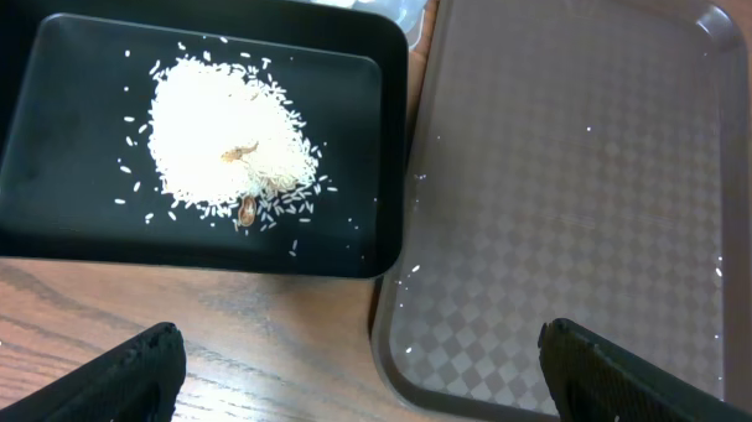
Is the black tray near 55,27 sitting left or right of the fingertips? Return JSON.

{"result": "left"}

Before grasping, in my camera's picture, do I need to go up or down to point straight at the black tray near 55,27? Return JSON.

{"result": "up"}

